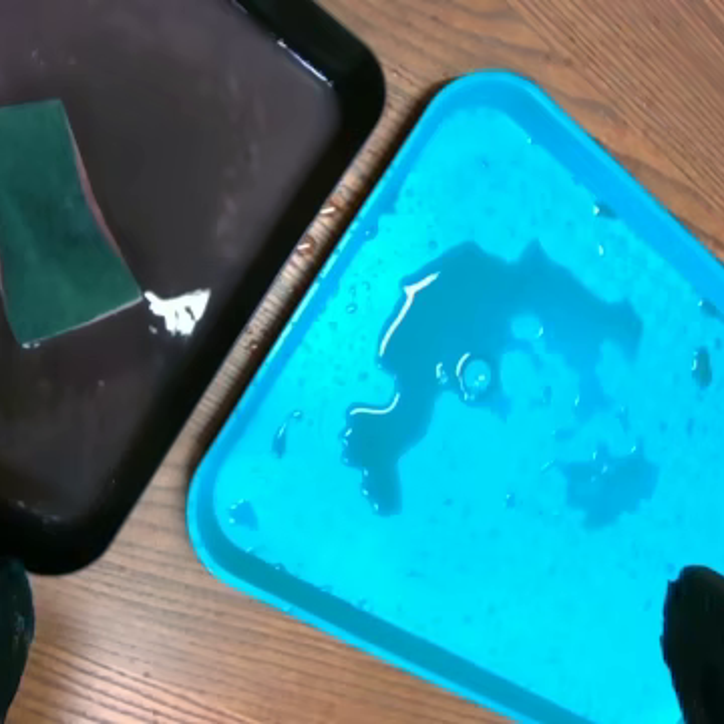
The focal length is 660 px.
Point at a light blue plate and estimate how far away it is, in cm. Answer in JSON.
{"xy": [539, 423], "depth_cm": 38.7}
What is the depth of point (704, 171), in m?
0.407
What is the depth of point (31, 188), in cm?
26.0
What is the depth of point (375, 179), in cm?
33.8
